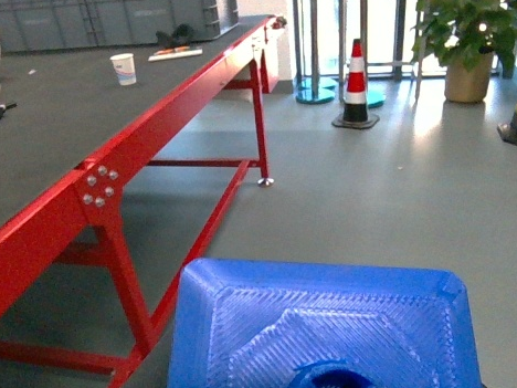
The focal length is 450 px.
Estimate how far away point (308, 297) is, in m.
0.067
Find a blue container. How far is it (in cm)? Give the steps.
Position in the image: (313, 369)
Opposite edges: (170, 369), (477, 369)
Apparent size = 477 − 170 = 307 px
Physical size ≈ 4.5 cm
Distance = focal length × physical size ÷ apparent size = 450 × 4.5 ÷ 307 = 6.6 cm
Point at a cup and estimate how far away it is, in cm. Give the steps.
Position in the image: (124, 62)
Opposite edges: (121, 55), (125, 84)
Apparent size = √((125 − 121)² + (84 − 55)²) = 29 px
Physical size ≈ 9.1 cm
Distance = focal length × physical size ÷ apparent size = 450 × 9.1 ÷ 29 = 141.2 cm
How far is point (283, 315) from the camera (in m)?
0.066
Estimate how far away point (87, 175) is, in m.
0.891
